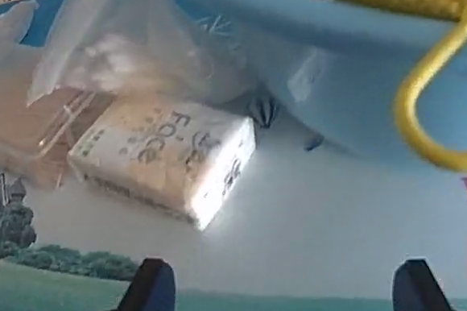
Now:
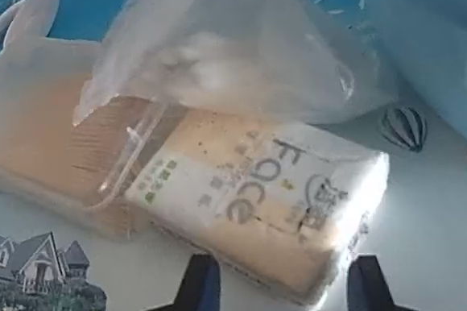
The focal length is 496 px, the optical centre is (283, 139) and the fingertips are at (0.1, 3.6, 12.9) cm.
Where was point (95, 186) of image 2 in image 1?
[36, 142]
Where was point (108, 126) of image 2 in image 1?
[51, 102]
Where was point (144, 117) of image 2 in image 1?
[78, 99]
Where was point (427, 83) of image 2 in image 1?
[263, 73]
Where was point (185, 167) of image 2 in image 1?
[111, 132]
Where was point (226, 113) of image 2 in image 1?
[139, 96]
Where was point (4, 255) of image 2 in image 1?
out of view
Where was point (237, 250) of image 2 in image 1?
[144, 179]
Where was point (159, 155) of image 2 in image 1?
[93, 126]
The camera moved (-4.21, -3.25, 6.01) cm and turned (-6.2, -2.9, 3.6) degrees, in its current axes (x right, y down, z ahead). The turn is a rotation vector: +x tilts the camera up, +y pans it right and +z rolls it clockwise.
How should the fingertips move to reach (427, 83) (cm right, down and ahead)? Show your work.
In image 1: (263, 73)
Lens distortion: small
Without the rotation = (263, 73) rotated by (6.2, 2.9, -3.6) degrees = (282, 18)
Shift in x = 282 − 427 = -145 px
Pixels from centre = 282 − 283 = -1 px
Depth = (focal length × move right − pixels from centre × move ahead) ÷ shift = (496 × (-4.21) − (-1) × 6.01) ÷ (-145) = (-2088.16 − (-6.01)) ÷ (-145) = -2082.15 ÷ (-145) = 14.4 cm
Right of the camera ≈ 4.3 cm
Down from the camera ≈ -1.7 cm
From the fingertips = (right, down, depth) − fingertips = (4.3, -1.7, 14.4) − (0.1, 3.6, 12.9) = (4.2, -5.3, 1.5) cm
Is that point where the fingertips would close? no
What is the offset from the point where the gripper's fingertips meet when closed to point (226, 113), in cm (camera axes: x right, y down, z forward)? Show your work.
In image 1: (139, 96)
Lens distortion: too large to triangulate
Depth by eye ≈ 14.5 cm
Right of the camera = (x − centre x) × depth ÷ focal length = (226 − 283) × 14.5 ÷ 496 = -1.7 cm
Down from the camera = (y − centre y) × depth ÷ focal length = (113 − 139) × 14.5 ÷ 496 = -0.8 cm
From the fingertips = (right, down, depth) − fingertips = (-1.7, -0.8, 14.5) − (0.1, 3.6, 12.9) = (-1.8, -4.4, 1.6) cm
Is that point where the fingertips would close? no
